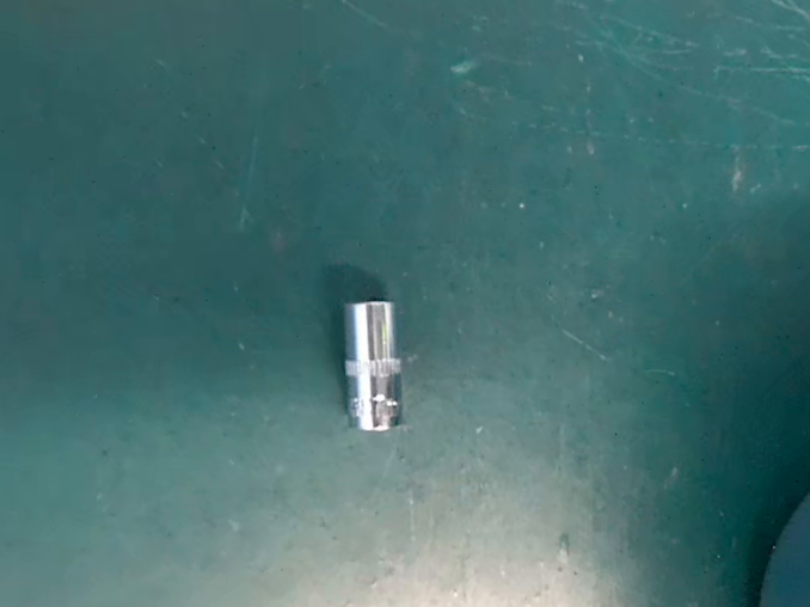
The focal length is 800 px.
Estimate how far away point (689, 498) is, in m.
0.193
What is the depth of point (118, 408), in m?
0.165
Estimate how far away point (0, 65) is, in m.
0.157
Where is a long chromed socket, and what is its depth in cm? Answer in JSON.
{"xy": [372, 326], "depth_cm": 16.7}
